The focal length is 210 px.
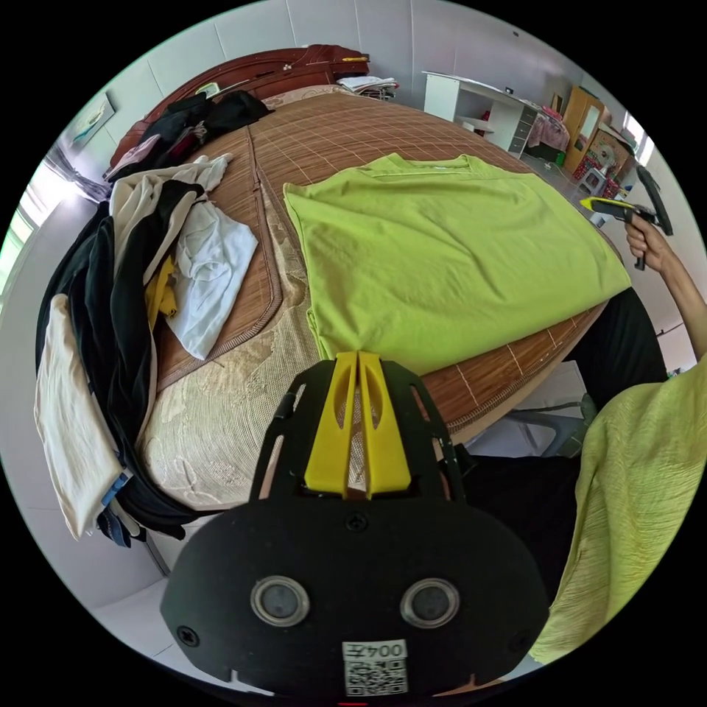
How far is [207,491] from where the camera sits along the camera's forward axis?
0.179m

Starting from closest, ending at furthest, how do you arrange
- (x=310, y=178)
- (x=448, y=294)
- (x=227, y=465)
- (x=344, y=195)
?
1. (x=227, y=465)
2. (x=448, y=294)
3. (x=344, y=195)
4. (x=310, y=178)

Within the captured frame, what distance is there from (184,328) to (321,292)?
0.714ft

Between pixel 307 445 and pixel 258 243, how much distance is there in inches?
12.47

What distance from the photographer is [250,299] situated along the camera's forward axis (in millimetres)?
242

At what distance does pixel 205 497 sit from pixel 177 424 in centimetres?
9.9

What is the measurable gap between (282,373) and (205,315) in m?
0.156

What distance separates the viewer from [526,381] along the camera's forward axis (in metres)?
0.177

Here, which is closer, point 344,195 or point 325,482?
point 325,482

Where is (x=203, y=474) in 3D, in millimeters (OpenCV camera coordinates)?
(-164, 125, 170)

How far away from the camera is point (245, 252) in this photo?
0.866 feet

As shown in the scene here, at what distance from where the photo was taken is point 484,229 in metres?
0.229

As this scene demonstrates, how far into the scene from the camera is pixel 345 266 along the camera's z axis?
226 mm

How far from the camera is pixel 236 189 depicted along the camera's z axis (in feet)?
1.122

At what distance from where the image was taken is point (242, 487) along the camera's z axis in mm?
178

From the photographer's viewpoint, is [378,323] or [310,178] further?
[310,178]

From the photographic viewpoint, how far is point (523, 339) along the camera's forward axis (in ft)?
0.604

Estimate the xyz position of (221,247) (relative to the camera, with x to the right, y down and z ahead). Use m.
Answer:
(-0.211, -0.177, 0.262)

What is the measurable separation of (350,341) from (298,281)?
11.5 cm

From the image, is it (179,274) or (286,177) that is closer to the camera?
(179,274)

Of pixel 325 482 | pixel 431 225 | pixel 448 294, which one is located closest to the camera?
pixel 325 482

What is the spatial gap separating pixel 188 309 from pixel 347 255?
24.1 cm

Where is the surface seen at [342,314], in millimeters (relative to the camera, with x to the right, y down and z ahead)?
(-12, -44, 199)
